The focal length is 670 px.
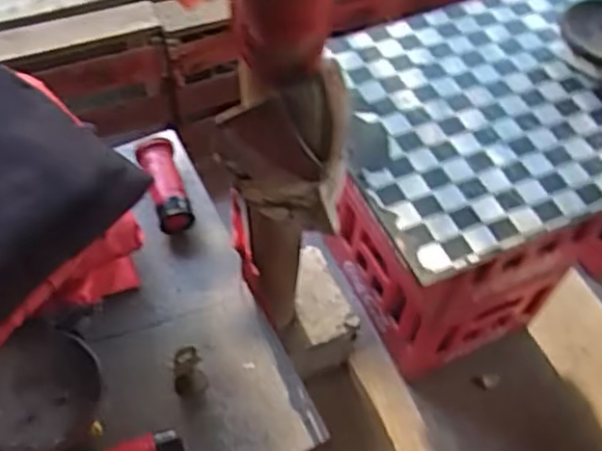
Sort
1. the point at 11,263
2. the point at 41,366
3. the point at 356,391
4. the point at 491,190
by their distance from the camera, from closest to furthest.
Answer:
the point at 11,263
the point at 41,366
the point at 491,190
the point at 356,391

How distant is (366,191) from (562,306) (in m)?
0.760

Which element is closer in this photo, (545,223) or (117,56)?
(545,223)

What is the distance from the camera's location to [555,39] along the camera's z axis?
1.148 metres

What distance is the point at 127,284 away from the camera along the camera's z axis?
99.9cm

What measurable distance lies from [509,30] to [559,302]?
61.9cm

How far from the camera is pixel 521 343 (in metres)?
1.415

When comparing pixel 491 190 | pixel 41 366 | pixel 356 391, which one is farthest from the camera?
pixel 356 391

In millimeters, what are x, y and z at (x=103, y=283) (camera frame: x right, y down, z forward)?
(-283, 84, 961)

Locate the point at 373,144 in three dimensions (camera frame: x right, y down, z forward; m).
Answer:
(0.107, -0.120, 0.992)

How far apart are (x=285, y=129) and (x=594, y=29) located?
0.732 meters

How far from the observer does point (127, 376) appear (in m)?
0.920

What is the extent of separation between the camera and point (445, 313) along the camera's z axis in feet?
3.831

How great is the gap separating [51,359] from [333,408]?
1.943 ft

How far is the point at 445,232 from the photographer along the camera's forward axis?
91.0 centimetres

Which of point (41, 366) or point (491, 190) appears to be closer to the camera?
point (41, 366)

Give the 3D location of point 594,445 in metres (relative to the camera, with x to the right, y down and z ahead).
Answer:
(0.575, 0.432, 1.309)

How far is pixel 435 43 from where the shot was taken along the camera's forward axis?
115.2 cm

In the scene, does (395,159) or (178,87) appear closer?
(395,159)

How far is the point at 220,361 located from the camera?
936 mm

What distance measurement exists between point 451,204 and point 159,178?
44.8 centimetres

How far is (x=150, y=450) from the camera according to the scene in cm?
82.3

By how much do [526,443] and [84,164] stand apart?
1.015 metres
